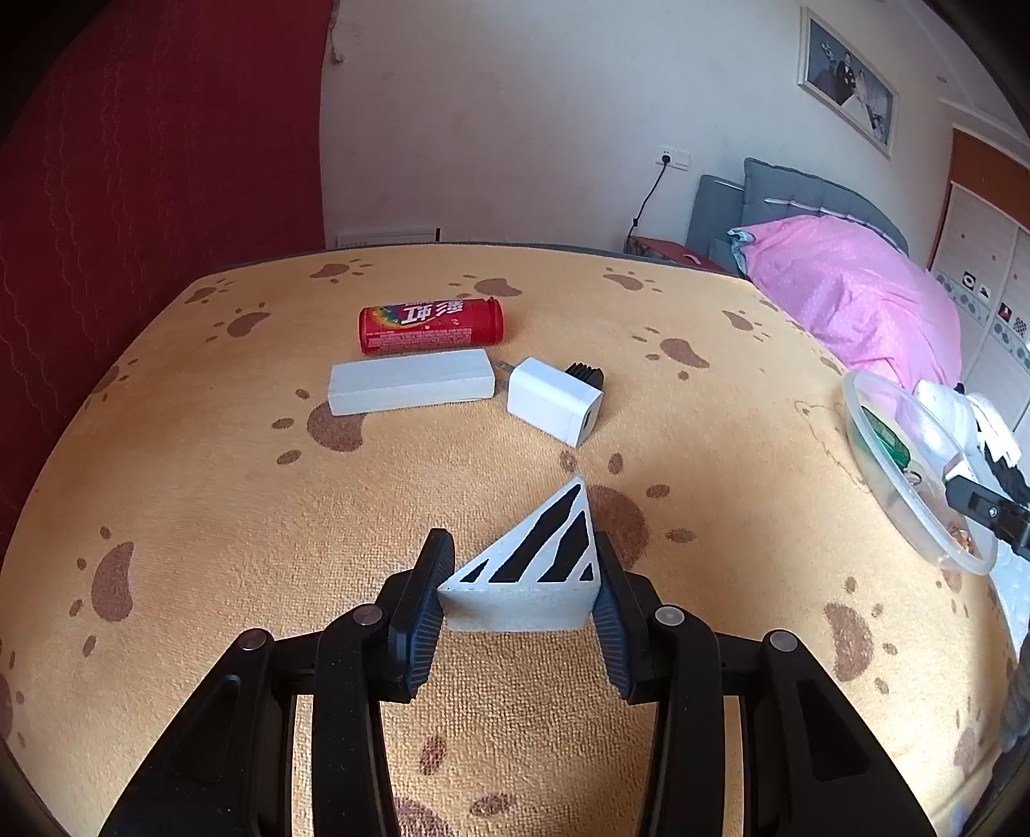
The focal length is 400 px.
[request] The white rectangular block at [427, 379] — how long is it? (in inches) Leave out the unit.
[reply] 3.5
